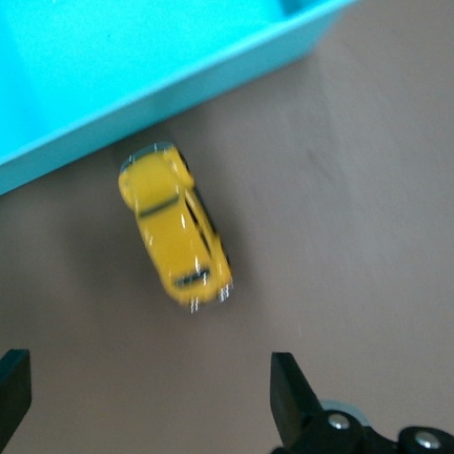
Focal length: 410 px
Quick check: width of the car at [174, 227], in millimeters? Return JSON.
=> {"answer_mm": 47}
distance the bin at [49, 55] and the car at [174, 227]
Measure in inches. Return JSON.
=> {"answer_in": 6.3}
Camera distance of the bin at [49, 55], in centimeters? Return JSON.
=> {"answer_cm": 29.7}
